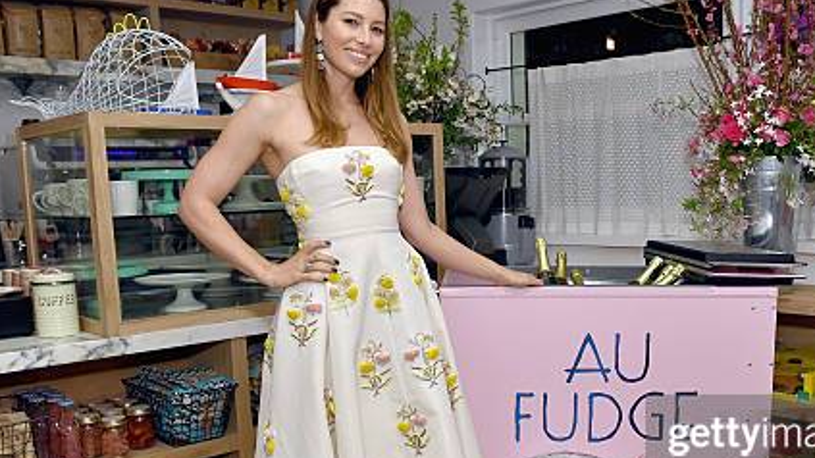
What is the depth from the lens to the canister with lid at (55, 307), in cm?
225.6
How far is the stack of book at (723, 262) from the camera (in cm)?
221.7
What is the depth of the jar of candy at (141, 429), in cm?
242.6
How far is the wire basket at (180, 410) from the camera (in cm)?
246.5
